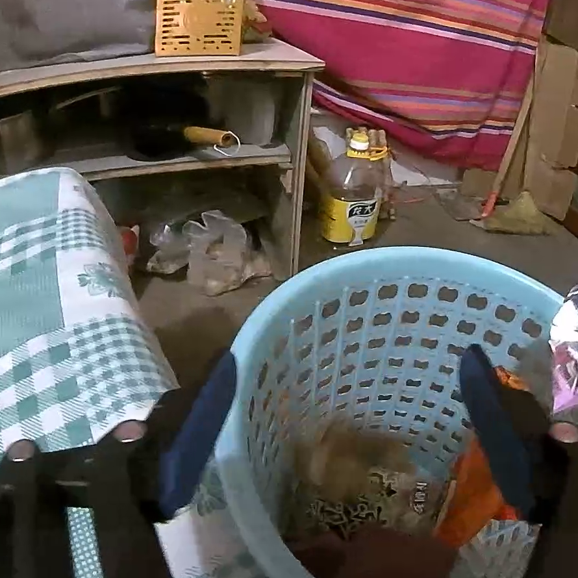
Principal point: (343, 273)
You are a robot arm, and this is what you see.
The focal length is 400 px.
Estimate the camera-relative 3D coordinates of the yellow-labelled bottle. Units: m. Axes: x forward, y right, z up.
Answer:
1.040, 0.014, 0.142
